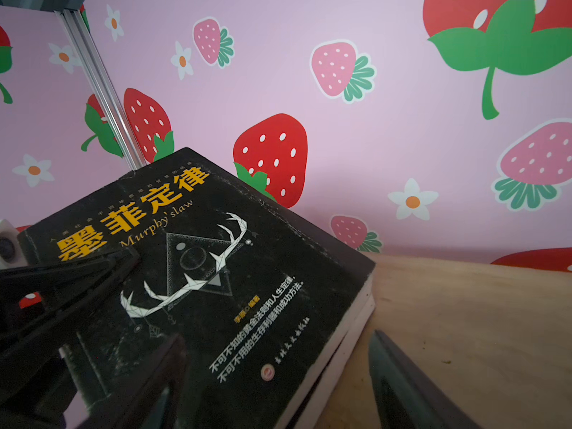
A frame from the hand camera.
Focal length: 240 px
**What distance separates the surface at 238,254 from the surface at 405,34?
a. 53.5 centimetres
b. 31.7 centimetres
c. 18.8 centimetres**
b.

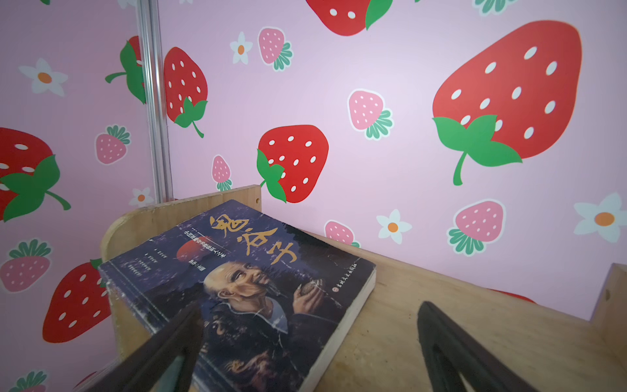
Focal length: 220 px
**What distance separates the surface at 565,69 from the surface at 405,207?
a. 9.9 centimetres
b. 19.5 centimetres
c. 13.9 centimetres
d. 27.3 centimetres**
d.

